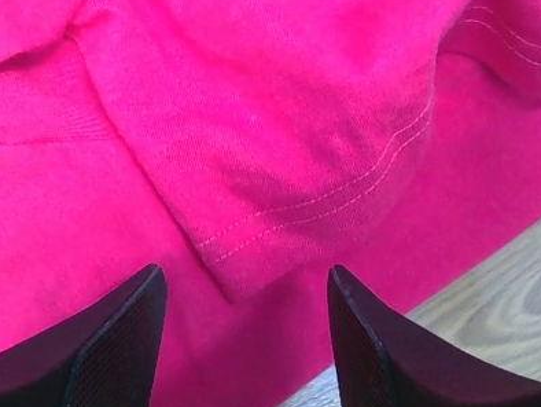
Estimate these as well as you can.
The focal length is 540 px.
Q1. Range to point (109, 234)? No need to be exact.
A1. 6 inches

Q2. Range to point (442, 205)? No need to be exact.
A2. 7 inches

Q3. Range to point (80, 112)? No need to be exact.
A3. 6 inches

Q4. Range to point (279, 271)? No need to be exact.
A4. 6 inches

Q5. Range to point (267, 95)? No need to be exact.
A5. 6 inches

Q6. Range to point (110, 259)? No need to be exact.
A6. 6 inches

